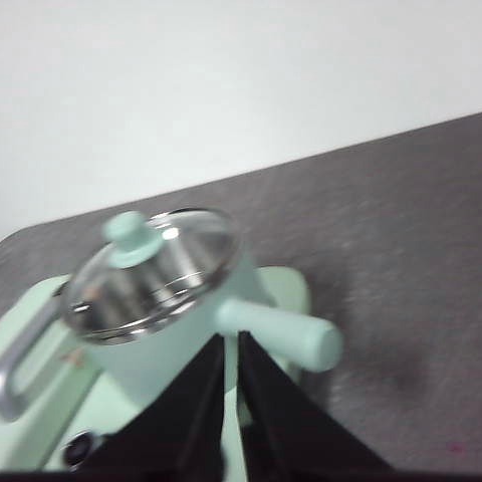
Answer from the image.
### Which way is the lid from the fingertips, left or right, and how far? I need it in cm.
left by 5.6

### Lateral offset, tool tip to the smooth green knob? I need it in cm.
left by 6.9

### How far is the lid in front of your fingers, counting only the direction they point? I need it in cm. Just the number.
21.5

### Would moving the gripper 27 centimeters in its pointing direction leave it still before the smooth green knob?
No

